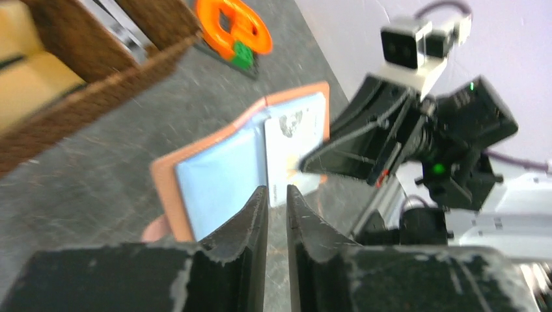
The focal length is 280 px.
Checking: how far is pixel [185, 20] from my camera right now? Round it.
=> 0.31 m.
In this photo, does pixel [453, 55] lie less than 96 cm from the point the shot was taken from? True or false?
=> True.
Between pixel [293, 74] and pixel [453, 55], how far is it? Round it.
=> 0.35 m.
